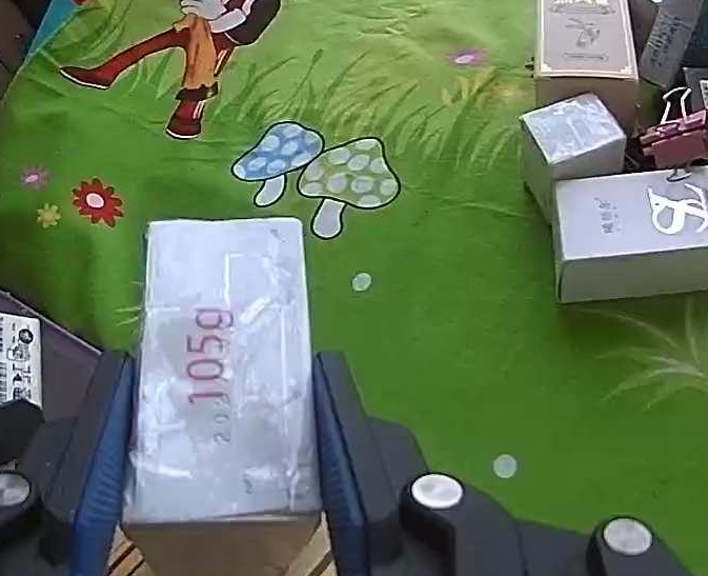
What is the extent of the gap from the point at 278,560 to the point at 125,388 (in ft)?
0.17

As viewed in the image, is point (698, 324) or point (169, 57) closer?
point (698, 324)

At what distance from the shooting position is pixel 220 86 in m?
0.42

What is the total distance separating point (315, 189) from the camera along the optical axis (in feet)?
1.15

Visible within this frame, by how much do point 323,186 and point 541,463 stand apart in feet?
0.61

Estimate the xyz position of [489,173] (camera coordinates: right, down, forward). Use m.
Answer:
(0.072, -0.057, 0.328)

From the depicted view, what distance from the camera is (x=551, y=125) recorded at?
27.8 centimetres

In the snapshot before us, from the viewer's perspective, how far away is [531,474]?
0.25 metres

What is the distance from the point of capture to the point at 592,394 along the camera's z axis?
10.20 inches

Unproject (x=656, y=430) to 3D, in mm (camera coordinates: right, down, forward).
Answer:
(127, 61, 244)

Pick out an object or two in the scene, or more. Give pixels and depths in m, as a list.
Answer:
- white plastic-wrapped carton (225,355): 0.116 m
- green cartoon tablecloth (425,365): 0.285 m
- pink binder clip (678,139): 0.256 m

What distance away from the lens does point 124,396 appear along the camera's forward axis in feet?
0.34

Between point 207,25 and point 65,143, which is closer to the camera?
point 65,143

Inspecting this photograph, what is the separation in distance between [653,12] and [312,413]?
1.040 feet

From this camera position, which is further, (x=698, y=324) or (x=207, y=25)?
(x=207, y=25)

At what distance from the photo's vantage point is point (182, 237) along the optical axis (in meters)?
0.13

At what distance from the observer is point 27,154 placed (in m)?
0.38

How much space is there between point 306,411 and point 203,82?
366mm
